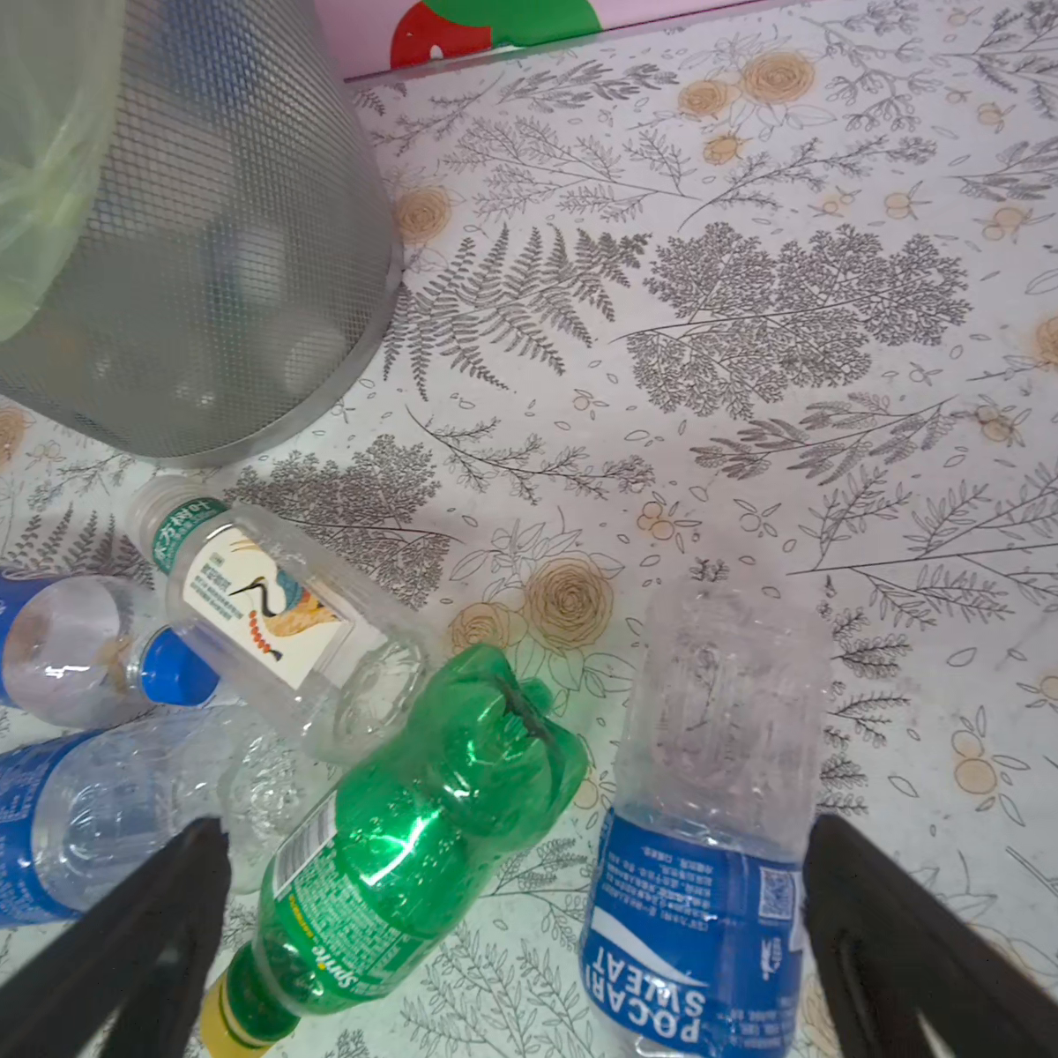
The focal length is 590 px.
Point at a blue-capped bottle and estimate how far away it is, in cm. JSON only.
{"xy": [53, 644], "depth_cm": 24.6}
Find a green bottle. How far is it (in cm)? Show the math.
Position in the image: (458, 795)
Opposite edges: (312, 811), (447, 932)
Apparent size = √((447 − 312)² + (932 − 811)²) = 181 px
Actual size ≈ 5.6 cm
Depth = focal length × actual size ÷ apparent size = 590 × 5.6 ÷ 181 = 18.3 cm
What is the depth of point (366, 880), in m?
0.180
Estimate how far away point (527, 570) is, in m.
0.269
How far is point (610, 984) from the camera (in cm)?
16.5
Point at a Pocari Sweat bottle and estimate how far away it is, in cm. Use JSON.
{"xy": [694, 942], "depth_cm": 15.8}
